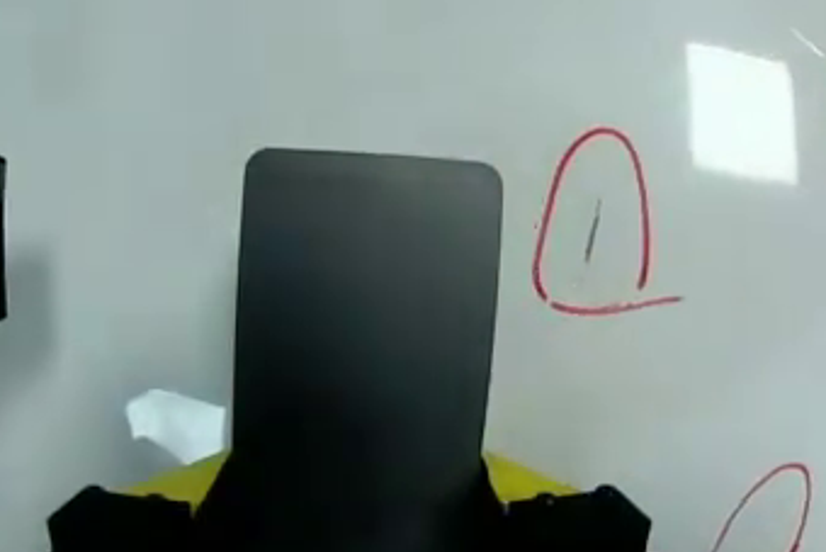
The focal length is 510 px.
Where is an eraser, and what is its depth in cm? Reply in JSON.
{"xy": [363, 365], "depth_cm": 8.6}
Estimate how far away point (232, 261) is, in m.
0.153
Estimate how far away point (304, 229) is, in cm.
8.6
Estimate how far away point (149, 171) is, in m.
0.164
